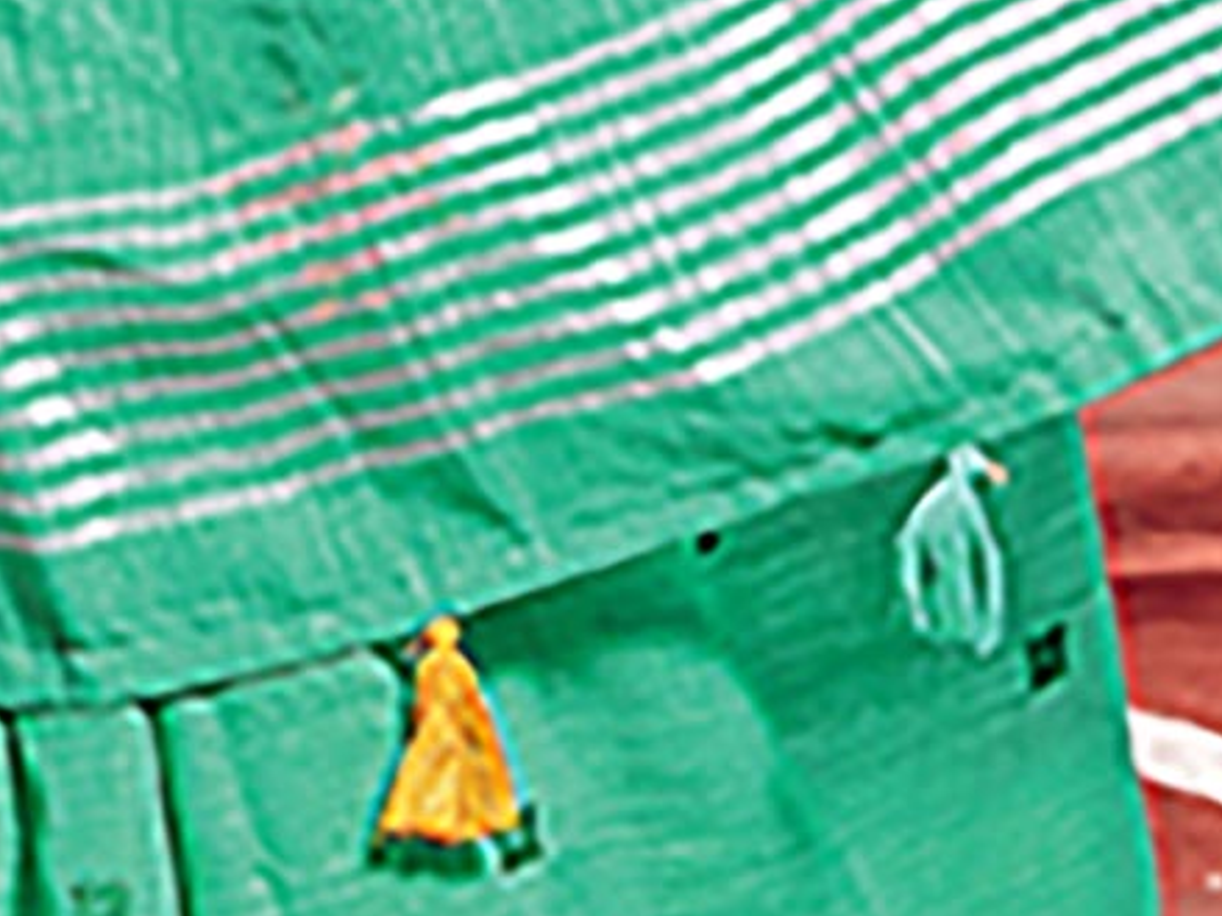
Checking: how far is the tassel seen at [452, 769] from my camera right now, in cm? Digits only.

133.9

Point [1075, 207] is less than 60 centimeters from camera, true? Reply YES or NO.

NO

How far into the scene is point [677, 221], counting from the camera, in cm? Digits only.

132.2

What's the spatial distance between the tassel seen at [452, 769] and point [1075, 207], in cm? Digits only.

23.3

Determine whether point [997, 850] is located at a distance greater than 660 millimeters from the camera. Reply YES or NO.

YES

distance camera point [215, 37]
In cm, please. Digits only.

135.0

